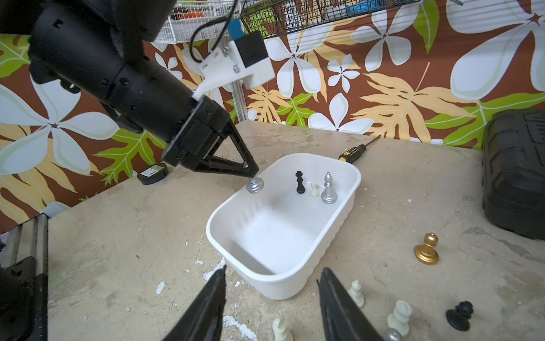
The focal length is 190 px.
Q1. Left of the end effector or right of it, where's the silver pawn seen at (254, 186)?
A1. Left

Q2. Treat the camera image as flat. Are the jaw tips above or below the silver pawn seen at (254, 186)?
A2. Below

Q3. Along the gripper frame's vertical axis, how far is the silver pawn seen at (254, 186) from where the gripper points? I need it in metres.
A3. Down 0.047 m

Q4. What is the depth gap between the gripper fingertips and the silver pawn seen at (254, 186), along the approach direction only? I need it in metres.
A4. About 0.160 m

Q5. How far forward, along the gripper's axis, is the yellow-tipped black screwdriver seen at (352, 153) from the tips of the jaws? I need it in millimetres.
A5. About 349 mm

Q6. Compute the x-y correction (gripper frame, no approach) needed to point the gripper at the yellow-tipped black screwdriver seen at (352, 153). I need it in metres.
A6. Right 0.183 m; down 0.078 m

